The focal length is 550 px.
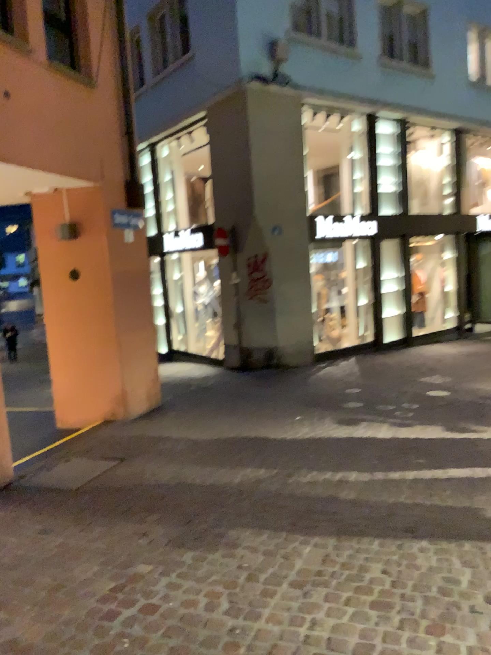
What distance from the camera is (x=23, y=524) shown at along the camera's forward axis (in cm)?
355

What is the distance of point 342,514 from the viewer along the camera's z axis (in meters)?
3.54

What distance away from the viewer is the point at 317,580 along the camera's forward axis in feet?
8.98

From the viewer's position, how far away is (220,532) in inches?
132

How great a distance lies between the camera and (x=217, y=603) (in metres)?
2.56

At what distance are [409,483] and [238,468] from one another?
1.37 m

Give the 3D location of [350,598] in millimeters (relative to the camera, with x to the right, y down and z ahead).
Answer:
(498, 1307, 2562)

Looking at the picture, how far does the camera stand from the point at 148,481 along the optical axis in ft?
14.1

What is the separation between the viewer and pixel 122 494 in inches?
159

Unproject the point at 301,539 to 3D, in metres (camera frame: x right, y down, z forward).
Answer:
(0.34, 1.29, 3.20)

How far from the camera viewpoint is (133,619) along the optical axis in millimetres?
2443

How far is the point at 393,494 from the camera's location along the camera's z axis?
3.85 meters

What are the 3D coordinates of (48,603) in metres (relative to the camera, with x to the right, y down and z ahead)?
(-0.93, 1.34, 2.59)

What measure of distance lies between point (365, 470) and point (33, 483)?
2.63 meters
